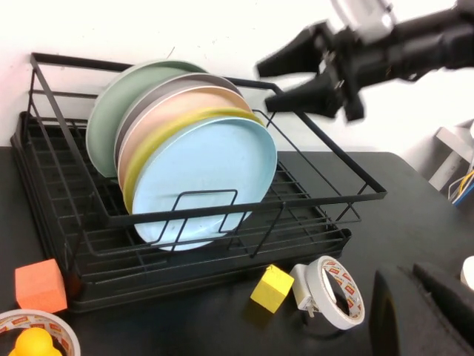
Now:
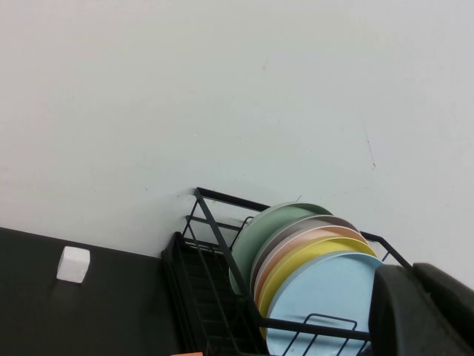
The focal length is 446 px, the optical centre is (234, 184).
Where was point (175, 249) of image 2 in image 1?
[24, 133]
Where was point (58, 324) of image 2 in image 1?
out of view
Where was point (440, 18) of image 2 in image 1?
out of view
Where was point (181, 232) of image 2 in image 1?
[27, 111]
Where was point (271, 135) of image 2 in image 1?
out of view
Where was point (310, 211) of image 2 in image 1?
[177, 69]
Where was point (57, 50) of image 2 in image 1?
out of view
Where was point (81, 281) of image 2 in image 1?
out of view
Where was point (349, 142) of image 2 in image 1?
out of view
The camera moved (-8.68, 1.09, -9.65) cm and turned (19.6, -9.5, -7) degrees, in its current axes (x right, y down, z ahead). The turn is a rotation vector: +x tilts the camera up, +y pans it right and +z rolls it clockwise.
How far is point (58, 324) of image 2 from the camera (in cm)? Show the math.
Match in image 1: out of view, so can't triangulate
Estimated depth: about 53.1 cm
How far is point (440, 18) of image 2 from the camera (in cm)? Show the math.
Match in image 1: out of view, so can't triangulate
Estimated depth: about 74.3 cm
